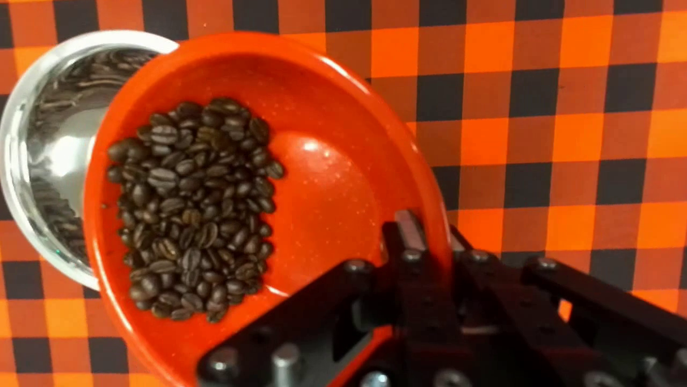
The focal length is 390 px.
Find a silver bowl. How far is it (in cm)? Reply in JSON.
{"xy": [70, 84], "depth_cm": 29.9}
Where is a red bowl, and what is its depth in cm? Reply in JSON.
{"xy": [358, 172], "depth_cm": 20.6}
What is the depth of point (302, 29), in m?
0.34
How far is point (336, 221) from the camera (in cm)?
21.2
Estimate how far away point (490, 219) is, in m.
0.36
